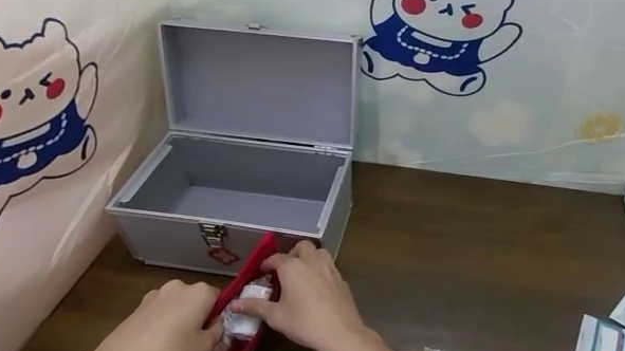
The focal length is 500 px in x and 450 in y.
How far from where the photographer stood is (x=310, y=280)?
45.4cm

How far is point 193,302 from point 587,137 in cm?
54.9

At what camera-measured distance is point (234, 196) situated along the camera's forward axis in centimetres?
73.6

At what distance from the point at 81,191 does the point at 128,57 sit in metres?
0.18

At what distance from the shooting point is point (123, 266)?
68.2 centimetres

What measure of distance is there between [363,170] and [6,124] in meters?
0.50

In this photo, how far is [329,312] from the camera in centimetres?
43.2

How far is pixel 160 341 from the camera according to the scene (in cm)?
40.9

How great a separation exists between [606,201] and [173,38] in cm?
67.6

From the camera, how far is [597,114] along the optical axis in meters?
0.61

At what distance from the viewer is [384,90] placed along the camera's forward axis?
0.68 metres

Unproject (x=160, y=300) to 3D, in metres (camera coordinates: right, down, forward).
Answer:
(-0.121, 0.112, 0.435)

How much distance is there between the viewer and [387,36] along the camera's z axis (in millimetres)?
611

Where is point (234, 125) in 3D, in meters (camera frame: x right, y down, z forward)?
(-0.107, -0.078, 0.721)

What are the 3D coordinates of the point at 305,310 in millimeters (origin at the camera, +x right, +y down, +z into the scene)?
(-5, 127, 436)

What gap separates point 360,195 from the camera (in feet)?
2.66
